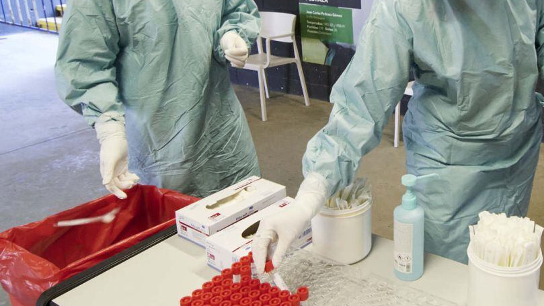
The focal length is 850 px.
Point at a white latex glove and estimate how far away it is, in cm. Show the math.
Position in the image: (288, 222)
Edge pixels: (255, 266), (323, 179)
Span in pixels = sqrt((323 - 255)^2 + (266 - 179)^2) = 110 px
Real span: about 20.2 cm
Depth = focal length * real span / span in pixels = 850 * 20.2 / 110 = 156.1 cm
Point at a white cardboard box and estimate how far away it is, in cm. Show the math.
Position in the image: (226, 208)
Edge pixels: (176, 231), (281, 185)
Span in pixels = sqrt((281 - 176)^2 + (231 - 185)^2) = 115 px
Real span: about 24.2 cm
Depth = focal length * real span / span in pixels = 850 * 24.2 / 115 = 178.9 cm
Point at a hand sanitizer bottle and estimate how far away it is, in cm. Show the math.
Position in the image: (409, 233)
Edge pixels: (407, 280), (410, 175)
Span in pixels = sqrt((410 - 407)^2 + (280 - 175)^2) = 105 px
Real span: about 19.8 cm
Depth = focal length * real span / span in pixels = 850 * 19.8 / 105 = 160.3 cm
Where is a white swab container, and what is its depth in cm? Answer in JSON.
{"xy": [502, 293], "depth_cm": 144.7}
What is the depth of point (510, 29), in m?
1.719
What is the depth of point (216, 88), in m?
2.224
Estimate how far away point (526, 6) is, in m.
1.742
